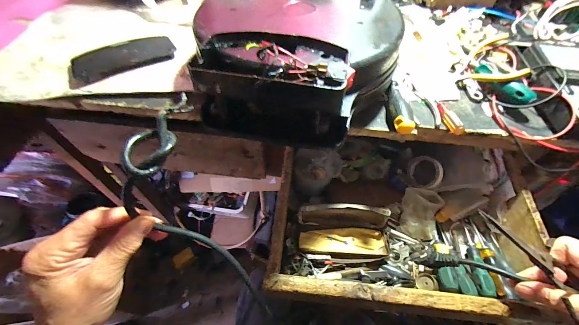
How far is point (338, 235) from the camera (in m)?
0.39
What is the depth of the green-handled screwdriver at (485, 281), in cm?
41.4
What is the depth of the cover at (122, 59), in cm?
44.3
